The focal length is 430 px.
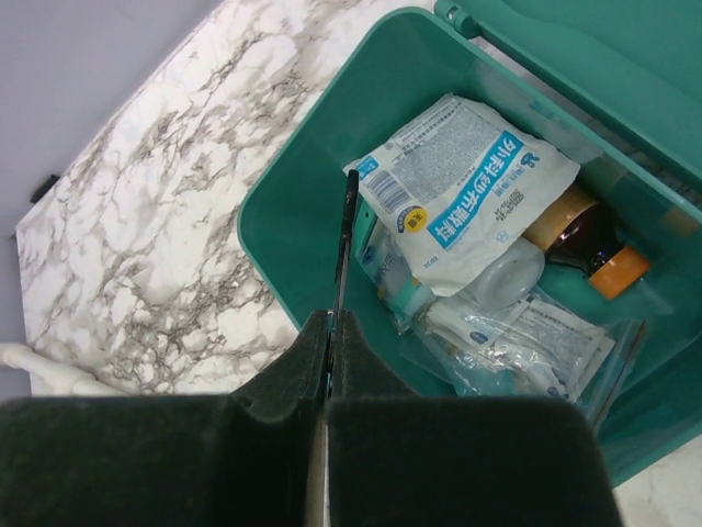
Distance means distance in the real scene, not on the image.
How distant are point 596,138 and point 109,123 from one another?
0.628m

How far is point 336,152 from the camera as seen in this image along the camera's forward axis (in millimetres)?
267

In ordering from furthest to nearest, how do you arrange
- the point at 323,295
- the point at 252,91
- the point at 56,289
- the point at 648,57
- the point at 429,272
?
the point at 56,289 > the point at 252,91 > the point at 323,295 > the point at 429,272 > the point at 648,57

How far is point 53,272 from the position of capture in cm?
63.9

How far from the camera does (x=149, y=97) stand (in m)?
0.543

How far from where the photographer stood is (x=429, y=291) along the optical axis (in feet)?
0.869

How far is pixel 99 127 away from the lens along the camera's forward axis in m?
0.605

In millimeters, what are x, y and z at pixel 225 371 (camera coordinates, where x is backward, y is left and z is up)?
(-427, 128, -105)

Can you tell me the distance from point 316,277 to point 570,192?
156 mm

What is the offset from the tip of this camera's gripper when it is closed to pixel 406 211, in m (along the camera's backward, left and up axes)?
(-0.104, -0.037, 0.052)

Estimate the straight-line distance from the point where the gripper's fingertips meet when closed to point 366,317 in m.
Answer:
0.139

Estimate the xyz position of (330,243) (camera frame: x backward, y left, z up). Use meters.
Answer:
(-0.318, 0.017, 0.017)

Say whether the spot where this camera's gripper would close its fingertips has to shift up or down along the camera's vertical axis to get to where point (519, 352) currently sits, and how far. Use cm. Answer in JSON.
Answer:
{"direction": "down", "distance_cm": 3.0}

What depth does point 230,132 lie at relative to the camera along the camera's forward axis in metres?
0.454

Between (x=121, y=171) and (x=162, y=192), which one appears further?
(x=121, y=171)

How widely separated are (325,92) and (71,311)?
554 mm

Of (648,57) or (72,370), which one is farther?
(72,370)

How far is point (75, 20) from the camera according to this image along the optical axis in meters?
0.460

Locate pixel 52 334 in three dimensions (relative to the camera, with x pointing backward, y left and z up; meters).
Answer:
(-0.624, 0.443, -0.100)

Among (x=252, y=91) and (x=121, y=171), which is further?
(x=121, y=171)

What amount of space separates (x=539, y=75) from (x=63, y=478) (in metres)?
0.204

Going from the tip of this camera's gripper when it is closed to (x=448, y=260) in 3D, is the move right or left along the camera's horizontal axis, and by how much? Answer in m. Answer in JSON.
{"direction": "right", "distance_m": 0.057}

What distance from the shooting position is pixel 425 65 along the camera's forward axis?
242mm

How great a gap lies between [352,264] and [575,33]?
0.202 metres

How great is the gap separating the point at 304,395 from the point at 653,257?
0.237m

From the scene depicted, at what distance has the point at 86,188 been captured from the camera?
1.998 feet

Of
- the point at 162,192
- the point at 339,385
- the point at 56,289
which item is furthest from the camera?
the point at 56,289
